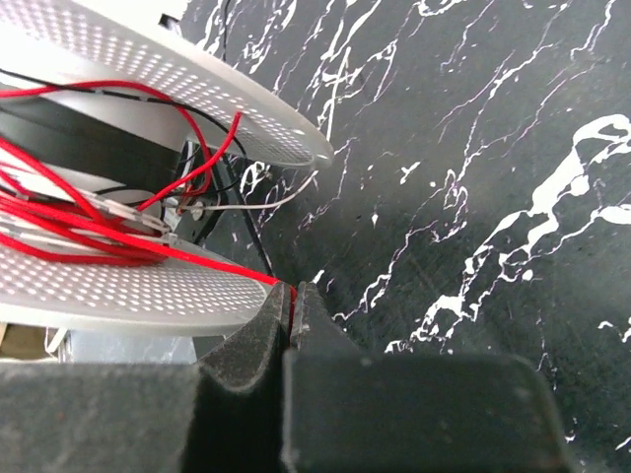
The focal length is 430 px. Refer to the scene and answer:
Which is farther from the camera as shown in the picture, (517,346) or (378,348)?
(378,348)

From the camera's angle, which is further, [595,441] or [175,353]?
[175,353]

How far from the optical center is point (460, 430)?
3.0 centimetres

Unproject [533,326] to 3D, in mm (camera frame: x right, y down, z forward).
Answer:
(94, 39, 182)

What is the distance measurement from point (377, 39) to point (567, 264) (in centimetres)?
19.6

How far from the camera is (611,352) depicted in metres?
0.160

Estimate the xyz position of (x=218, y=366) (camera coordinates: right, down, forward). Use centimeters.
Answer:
(-1.7, 2.3, 7.4)

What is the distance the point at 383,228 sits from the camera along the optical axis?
0.257 metres

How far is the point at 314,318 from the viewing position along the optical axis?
10.3cm

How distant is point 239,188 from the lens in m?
0.395

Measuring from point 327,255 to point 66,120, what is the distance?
0.170 m

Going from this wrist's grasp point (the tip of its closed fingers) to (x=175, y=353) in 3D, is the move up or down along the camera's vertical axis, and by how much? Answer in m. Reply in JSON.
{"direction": "down", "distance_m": 0.098}

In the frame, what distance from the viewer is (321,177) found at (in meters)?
0.308

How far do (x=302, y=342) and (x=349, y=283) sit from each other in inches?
7.21

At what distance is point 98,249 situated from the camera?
0.157 meters

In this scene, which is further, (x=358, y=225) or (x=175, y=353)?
(x=175, y=353)

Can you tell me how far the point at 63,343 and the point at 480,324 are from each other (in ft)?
2.566

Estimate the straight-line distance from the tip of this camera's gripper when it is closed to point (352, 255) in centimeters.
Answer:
12.6

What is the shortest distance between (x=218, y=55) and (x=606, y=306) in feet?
1.497

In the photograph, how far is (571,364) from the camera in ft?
0.554

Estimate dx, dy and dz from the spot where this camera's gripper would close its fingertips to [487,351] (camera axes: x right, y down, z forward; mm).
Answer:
(86, 34, 46)

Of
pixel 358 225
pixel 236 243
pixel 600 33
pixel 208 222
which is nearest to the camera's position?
pixel 600 33

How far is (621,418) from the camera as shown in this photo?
154 millimetres

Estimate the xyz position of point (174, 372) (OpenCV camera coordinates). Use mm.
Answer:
(-11, 11, 33)

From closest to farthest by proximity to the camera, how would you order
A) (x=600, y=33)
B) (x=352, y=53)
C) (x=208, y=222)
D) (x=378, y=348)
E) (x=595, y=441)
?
(x=595, y=441)
(x=600, y=33)
(x=378, y=348)
(x=352, y=53)
(x=208, y=222)

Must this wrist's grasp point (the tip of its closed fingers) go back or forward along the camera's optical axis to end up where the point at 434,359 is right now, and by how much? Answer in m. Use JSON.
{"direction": "back", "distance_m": 0.116}

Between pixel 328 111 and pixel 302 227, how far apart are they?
0.087m
